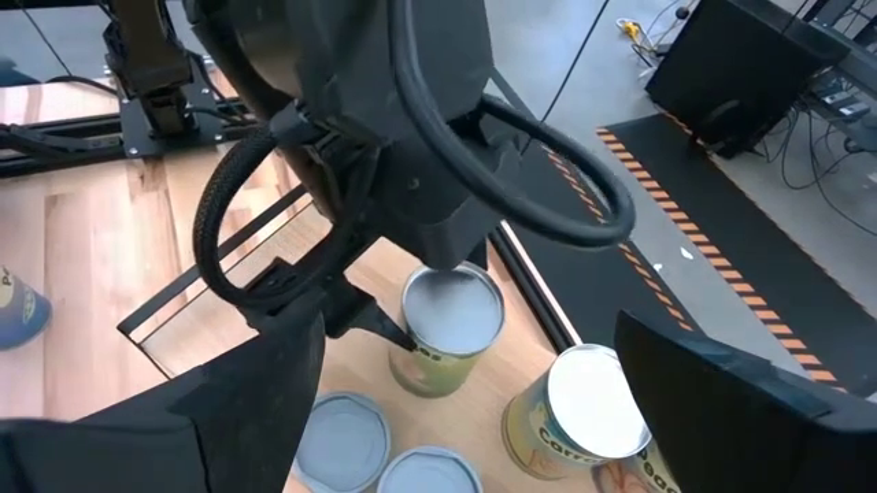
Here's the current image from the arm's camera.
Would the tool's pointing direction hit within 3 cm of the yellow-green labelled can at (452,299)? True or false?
false
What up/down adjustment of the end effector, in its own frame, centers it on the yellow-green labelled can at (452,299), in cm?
7.1 down
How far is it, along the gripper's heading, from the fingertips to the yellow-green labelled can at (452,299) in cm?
15.3
